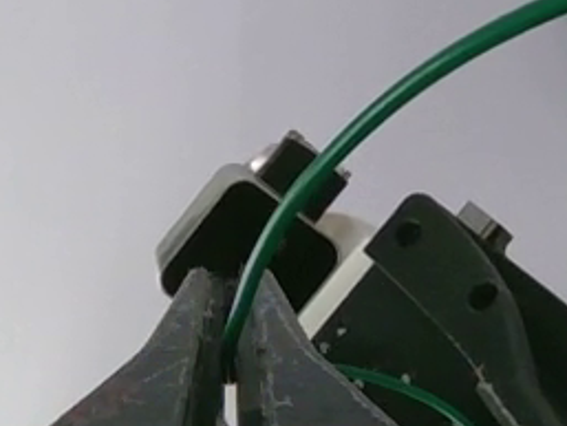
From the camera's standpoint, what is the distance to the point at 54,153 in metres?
0.906

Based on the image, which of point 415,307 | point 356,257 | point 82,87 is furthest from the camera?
point 82,87

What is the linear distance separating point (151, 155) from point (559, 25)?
38.0cm

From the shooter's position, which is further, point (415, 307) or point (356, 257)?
point (356, 257)

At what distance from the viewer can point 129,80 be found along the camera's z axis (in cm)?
88.4

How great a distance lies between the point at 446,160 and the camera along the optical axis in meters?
0.827

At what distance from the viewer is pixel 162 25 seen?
0.874 metres

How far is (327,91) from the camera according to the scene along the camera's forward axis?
2.772 feet

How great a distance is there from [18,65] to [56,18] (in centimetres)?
5.9

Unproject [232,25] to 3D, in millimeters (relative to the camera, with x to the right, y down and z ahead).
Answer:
(-47, -171, 860)

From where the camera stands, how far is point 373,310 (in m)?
0.255

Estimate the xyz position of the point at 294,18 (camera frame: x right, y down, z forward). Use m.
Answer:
(0.009, -0.174, 0.847)

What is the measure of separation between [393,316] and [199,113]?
64.0 centimetres

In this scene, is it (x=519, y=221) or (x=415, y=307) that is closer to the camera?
(x=415, y=307)

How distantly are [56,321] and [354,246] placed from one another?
68.4 centimetres

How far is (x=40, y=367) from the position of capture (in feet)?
3.025

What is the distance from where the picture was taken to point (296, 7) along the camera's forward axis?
2.775ft

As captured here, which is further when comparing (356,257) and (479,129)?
(479,129)

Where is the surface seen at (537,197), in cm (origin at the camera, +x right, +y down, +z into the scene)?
(21.4, -1.4, 81.3)

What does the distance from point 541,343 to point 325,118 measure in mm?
628

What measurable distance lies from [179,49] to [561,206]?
36.5 centimetres

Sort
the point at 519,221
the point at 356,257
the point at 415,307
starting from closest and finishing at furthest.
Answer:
1. the point at 415,307
2. the point at 356,257
3. the point at 519,221

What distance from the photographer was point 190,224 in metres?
0.283
